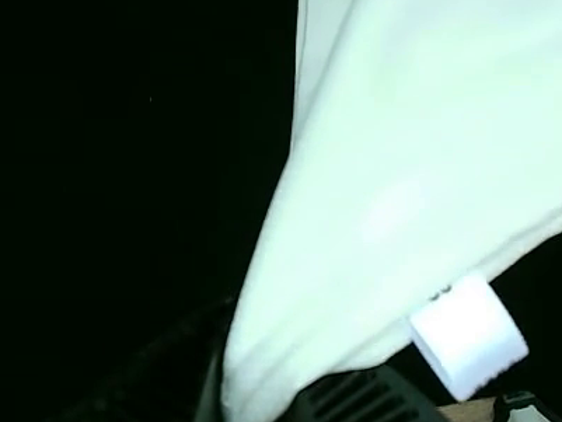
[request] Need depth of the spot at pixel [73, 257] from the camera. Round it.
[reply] 0.22 meters.
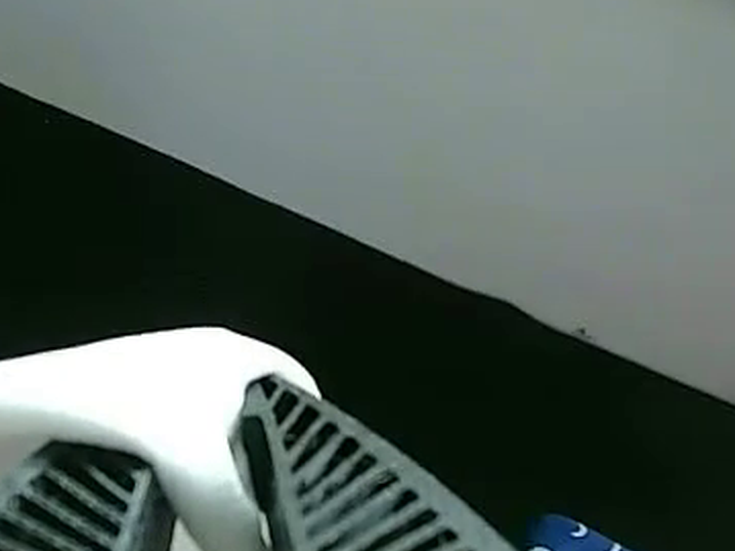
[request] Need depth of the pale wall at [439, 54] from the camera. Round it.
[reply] 0.46 meters.
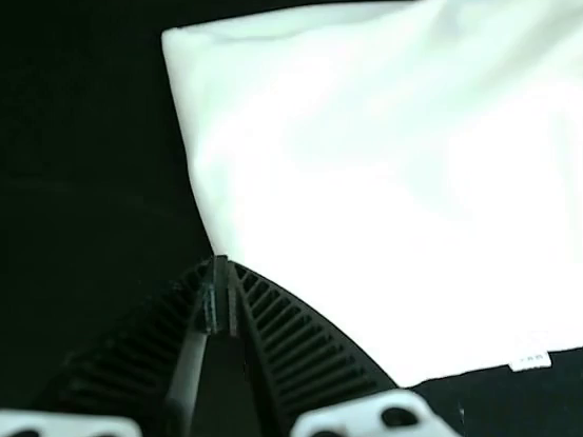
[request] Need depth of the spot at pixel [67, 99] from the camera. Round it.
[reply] 0.18 meters.
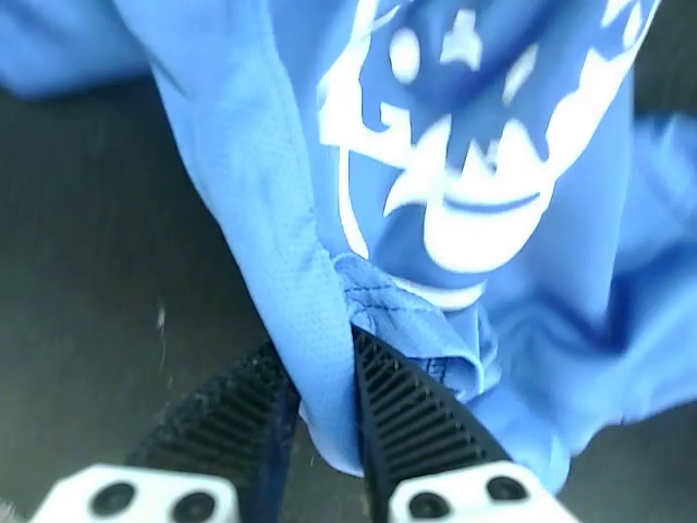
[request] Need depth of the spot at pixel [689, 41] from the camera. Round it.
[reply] 0.16 meters.
